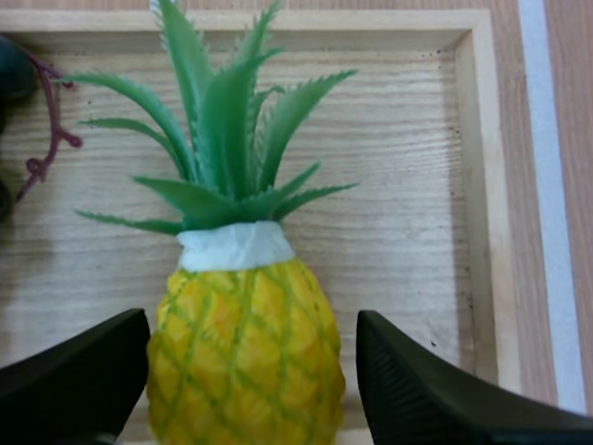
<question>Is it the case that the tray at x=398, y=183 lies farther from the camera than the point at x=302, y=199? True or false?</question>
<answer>true</answer>
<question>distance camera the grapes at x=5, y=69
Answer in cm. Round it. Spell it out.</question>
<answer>twelve centimetres</answer>
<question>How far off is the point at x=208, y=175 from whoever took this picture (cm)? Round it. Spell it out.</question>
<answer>ten centimetres</answer>
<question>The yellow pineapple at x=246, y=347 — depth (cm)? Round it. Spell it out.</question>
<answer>nine centimetres</answer>
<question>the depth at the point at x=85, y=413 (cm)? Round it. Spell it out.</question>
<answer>eight centimetres</answer>
